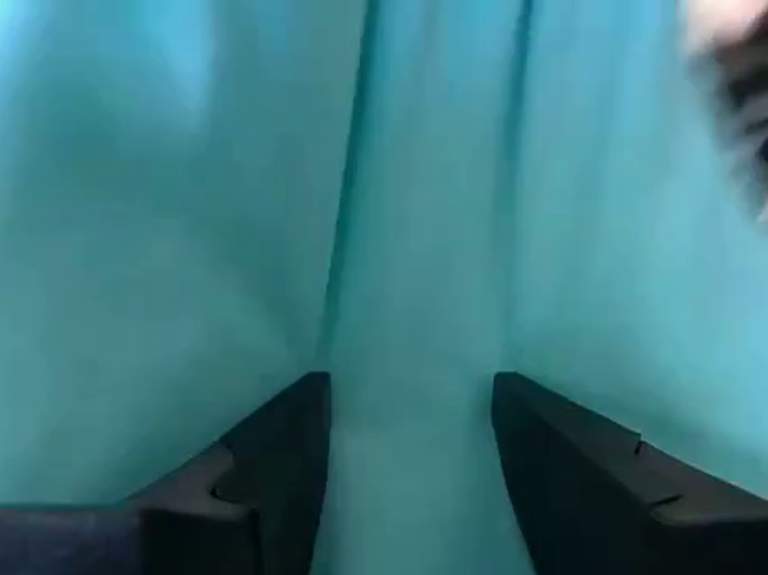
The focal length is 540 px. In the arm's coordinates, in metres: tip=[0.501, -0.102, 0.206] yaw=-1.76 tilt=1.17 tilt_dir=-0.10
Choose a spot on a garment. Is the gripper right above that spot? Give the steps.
Garment: pixel (201, 198)
Spot straight below the gripper: (421, 405)
Offset right in the picture ≈ -0.038 m
Offset up in the picture ≈ 0.027 m
Picture right, in the arm's axes = (cos(yaw), sin(yaw)) = (cos(-1.76), sin(-1.76)) = (-0.188, -0.982)
Picture up, in the arm's axes = (-sin(yaw), cos(yaw)) = (0.982, -0.188)
Move = offset right · picture right + offset up · picture up = -0.038 · (-0.188, -0.982) + 0.027 · (0.982, -0.188) = (0.034, 0.032) m
Target = tip + move = (0.501, -0.102) + (0.034, 0.032) = (0.535, -0.070) m
Distance to move = √(0.034² + 0.032²) = 0.047 m
Lined up (within 0.02 m)? 0.047 ≥ 0.02, so no
